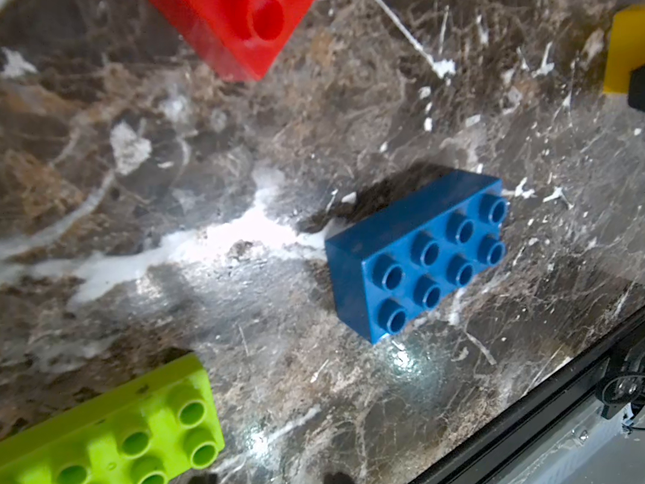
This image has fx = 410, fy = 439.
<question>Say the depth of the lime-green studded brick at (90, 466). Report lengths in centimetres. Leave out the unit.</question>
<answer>10.4</answer>
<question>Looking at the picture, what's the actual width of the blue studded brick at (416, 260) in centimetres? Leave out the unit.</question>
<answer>3.5</answer>
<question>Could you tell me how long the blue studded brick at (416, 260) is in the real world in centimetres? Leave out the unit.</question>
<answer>7.1</answer>
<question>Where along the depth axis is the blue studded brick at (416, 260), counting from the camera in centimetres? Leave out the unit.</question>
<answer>13.0</answer>
